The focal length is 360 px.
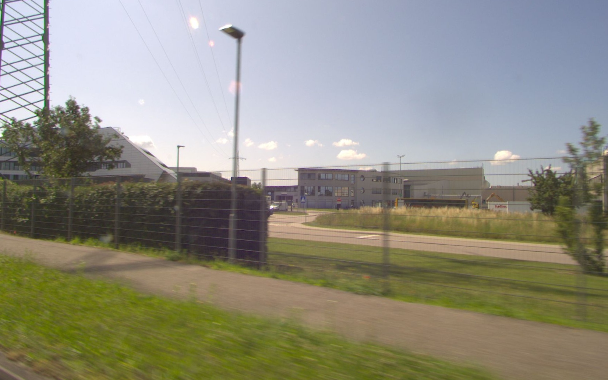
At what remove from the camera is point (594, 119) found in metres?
11.9

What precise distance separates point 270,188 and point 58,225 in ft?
33.8

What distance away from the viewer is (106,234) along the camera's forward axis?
11798 millimetres

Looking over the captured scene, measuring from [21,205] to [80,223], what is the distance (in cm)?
330

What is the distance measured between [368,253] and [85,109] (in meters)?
13.6

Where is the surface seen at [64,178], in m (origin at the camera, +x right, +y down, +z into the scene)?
(-8.95, -0.43, 13.09)

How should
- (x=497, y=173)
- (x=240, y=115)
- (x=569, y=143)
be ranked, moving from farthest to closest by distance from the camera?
(x=569, y=143) > (x=240, y=115) > (x=497, y=173)

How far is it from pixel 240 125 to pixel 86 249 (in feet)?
16.9

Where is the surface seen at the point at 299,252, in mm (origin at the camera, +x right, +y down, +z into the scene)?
(-223, 2411, 14620)

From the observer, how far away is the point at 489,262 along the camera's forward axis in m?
13.6

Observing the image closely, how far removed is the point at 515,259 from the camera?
51.9 ft

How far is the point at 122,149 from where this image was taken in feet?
55.1

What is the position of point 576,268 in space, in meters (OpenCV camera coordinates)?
(9.72, 2.69, 13.45)

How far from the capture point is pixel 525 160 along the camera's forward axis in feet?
16.6

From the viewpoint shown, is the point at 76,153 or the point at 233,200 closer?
the point at 233,200

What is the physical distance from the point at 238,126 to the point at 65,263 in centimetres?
435

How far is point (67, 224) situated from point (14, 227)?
462 cm

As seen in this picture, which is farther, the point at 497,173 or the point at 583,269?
the point at 583,269

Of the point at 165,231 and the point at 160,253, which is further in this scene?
the point at 165,231

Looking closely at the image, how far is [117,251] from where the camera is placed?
9.13 meters

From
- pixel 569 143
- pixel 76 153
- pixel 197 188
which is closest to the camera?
pixel 197 188

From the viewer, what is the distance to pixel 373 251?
15961 mm

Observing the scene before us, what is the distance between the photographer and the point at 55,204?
12.2m
